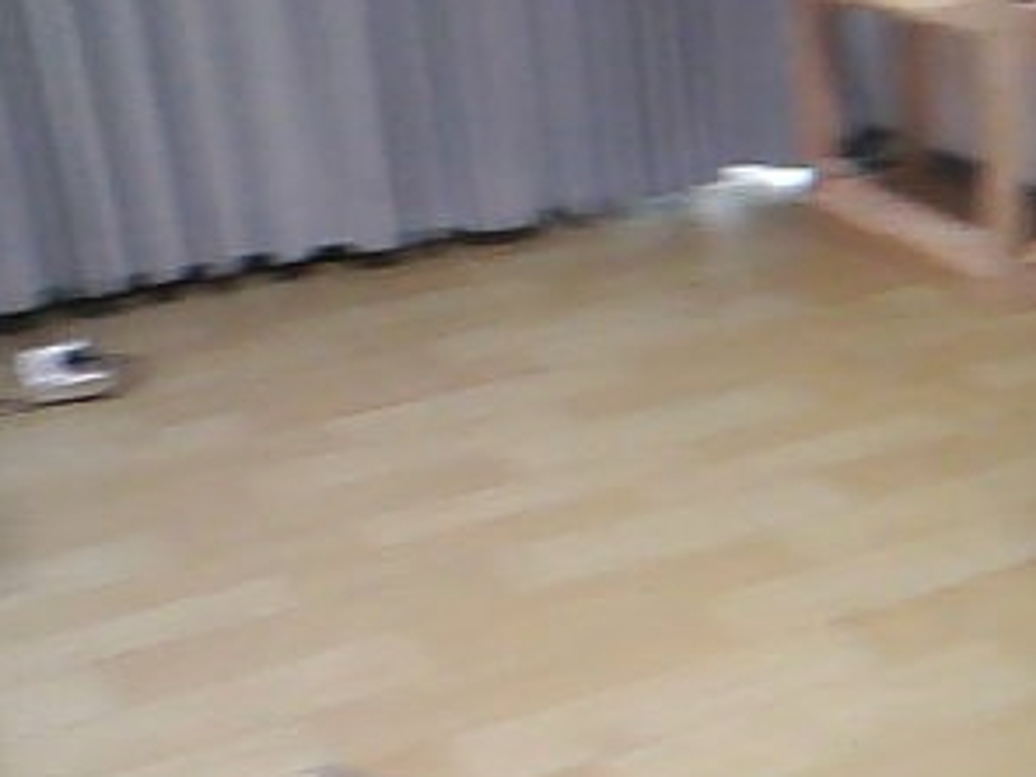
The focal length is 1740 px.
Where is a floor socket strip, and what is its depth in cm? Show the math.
Location: (54, 372)
Edge pixels: (15, 378), (119, 366)
Size in pixels = sqrt((119 - 15)^2 + (378 - 366)^2) = 105 px
Real size: about 16.4 cm
Distance = focal length * real size / size in pixels = 1740 * 16.4 / 105 = 271.8 cm
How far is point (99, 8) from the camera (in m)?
2.970
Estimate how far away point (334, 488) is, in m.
2.438
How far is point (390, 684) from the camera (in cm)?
182.6
